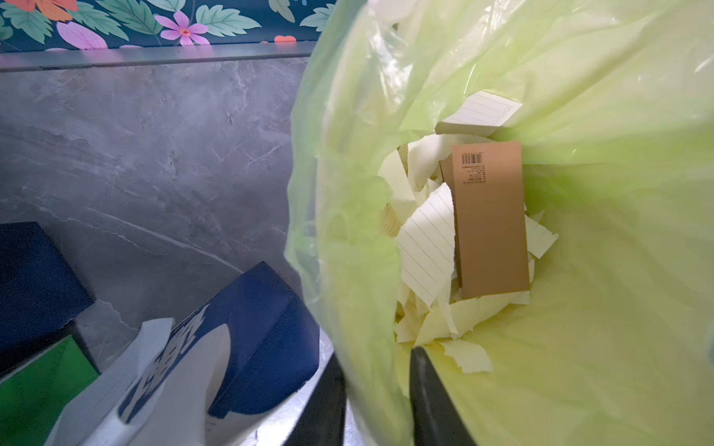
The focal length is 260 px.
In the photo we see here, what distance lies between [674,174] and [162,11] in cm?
52.7

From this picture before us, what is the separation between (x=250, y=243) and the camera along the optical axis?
369mm

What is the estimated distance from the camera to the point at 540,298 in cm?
23.7

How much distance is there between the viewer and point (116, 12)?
32.5cm

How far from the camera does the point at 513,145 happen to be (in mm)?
210

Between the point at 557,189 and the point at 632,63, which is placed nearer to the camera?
the point at 632,63

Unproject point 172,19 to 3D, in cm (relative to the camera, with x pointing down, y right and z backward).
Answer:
(-24.1, -23.4, -34.0)

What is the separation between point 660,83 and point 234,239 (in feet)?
1.385

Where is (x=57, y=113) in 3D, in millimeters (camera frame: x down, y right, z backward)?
(-133, -388, -361)

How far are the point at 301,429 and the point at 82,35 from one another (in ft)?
1.701

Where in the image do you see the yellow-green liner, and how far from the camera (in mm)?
(594, 107), 180 mm

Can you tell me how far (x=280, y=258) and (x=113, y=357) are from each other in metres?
0.220

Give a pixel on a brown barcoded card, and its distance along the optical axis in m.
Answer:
(490, 220), 0.216 m

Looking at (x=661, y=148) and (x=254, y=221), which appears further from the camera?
(x=254, y=221)

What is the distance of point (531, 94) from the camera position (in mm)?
197

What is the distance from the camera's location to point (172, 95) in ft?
1.238

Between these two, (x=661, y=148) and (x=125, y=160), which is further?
(x=125, y=160)

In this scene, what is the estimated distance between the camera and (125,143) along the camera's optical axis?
14.41 inches

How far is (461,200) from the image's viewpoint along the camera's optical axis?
21.5 cm
